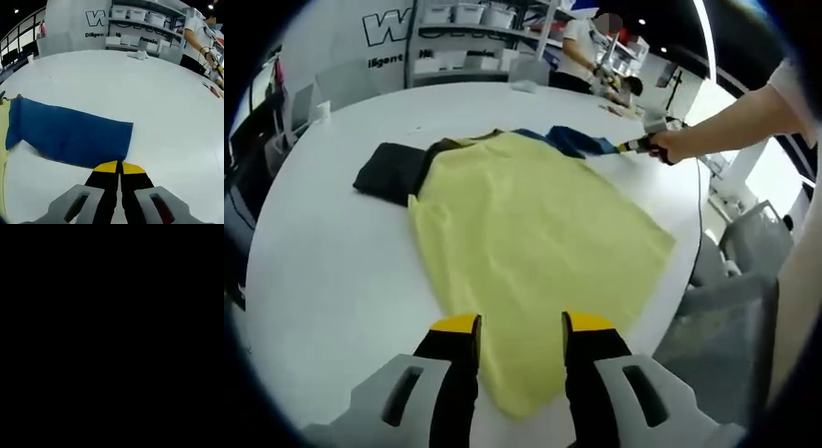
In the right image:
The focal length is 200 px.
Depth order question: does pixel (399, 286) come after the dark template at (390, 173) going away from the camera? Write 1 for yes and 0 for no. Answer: 0
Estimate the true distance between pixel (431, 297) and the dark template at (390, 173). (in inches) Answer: 7.7 inches
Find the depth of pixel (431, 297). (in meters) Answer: 0.164 meters
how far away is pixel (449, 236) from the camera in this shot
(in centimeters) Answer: 20.1 centimeters
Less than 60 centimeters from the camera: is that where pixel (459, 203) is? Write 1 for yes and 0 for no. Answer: 1
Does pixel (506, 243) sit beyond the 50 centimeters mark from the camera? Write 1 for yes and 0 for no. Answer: 0
